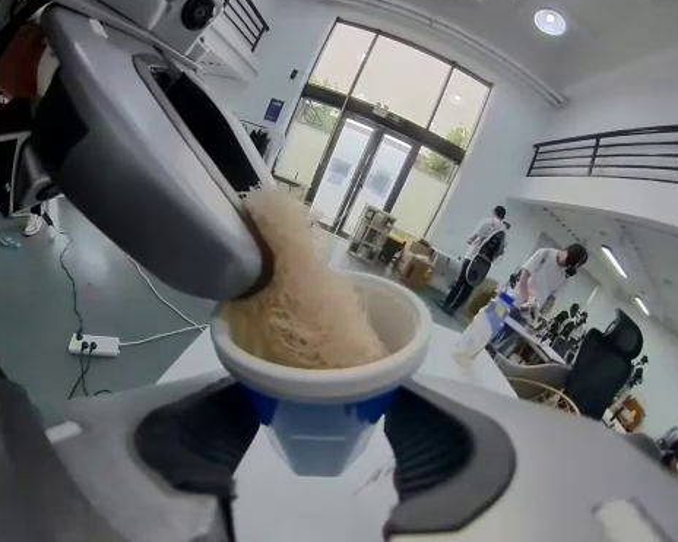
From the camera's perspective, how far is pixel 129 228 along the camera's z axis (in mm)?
32

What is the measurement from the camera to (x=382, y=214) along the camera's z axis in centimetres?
366.9

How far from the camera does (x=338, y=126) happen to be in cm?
367.7

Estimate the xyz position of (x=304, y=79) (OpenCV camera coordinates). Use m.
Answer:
(-0.589, -3.555, 3.243)

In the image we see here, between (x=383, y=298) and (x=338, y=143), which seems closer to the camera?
(x=383, y=298)

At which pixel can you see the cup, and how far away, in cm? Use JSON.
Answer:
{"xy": [317, 383], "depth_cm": 4.5}

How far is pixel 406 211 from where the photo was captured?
13.618 feet

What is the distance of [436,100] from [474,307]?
13.496 ft

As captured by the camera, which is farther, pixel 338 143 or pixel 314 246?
pixel 338 143

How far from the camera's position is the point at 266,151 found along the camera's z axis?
355.2 centimetres

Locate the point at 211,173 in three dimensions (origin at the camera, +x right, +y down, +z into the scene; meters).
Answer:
(-0.032, -0.024, 0.047)

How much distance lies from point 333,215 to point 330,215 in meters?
0.058

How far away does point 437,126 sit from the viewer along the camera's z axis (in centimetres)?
354.0

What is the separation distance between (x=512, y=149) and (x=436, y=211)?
1.996 m

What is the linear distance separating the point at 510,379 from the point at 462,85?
4.976 metres

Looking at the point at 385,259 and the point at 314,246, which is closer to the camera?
the point at 314,246

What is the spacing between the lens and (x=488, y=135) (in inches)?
130.90

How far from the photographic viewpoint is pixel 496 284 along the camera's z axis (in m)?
3.998
